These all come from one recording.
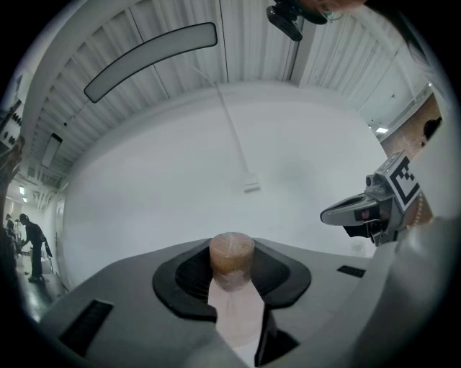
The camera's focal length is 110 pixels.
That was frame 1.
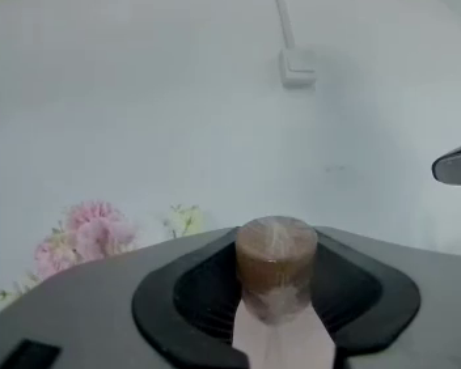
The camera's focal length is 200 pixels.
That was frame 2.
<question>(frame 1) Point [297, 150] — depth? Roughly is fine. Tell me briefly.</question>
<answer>Depth: 26 in.</answer>
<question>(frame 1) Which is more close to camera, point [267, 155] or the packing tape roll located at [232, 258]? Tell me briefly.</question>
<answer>The packing tape roll located at [232, 258], I think.</answer>
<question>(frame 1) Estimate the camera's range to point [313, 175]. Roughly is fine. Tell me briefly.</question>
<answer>23 in.</answer>
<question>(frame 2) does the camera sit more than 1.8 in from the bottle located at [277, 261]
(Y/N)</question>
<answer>Y.</answer>
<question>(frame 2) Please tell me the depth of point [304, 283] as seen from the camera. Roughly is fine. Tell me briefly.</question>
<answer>Somewhere near 4 in.</answer>
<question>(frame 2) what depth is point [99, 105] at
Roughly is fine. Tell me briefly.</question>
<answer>I'd say 17 in.</answer>
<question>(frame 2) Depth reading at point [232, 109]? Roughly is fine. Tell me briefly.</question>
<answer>I'd say 17 in.</answer>
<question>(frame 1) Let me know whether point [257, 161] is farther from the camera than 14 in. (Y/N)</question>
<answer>Y.</answer>
